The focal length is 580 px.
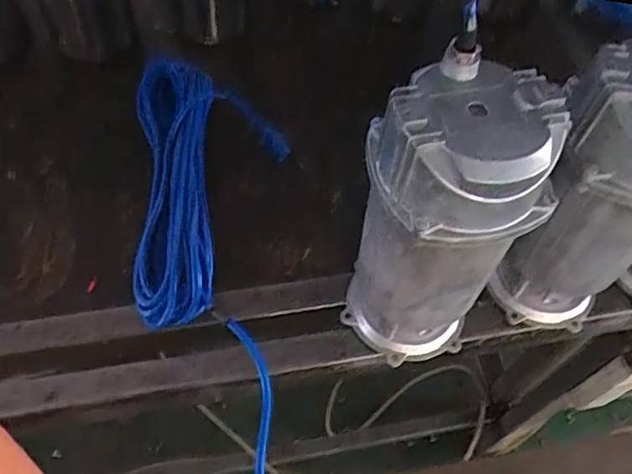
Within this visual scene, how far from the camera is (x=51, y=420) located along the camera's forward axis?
58.6 cm

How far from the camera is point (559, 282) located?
57.5cm

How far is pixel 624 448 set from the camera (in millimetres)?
568

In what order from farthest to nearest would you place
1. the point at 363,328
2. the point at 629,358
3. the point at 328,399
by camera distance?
the point at 328,399
the point at 629,358
the point at 363,328

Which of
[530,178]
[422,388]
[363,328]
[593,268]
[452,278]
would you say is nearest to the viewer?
[530,178]

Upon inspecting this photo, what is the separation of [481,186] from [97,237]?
67.4cm

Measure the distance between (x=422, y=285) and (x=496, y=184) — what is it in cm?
13.1

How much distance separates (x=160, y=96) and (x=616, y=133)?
0.47 metres

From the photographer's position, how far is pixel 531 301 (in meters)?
0.63

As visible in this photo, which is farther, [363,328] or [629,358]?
[629,358]

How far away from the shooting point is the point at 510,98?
1.317ft

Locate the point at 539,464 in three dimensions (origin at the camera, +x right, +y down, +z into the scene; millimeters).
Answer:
(214, 218, 553)

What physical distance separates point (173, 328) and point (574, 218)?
0.40 m

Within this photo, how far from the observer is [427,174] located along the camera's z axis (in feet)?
1.24

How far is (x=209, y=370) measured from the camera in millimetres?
580

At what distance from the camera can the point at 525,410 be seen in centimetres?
111.9

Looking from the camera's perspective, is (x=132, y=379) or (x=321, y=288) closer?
(x=132, y=379)

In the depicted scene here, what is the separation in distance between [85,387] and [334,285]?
0.27 m

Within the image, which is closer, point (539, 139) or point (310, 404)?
point (539, 139)

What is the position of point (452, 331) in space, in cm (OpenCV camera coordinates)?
(14.4, 10.0, 61.1)

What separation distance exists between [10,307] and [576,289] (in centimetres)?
60.1

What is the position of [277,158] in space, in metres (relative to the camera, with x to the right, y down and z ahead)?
(-0.049, -0.101, 0.742)

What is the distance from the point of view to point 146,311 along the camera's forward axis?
22.54 inches
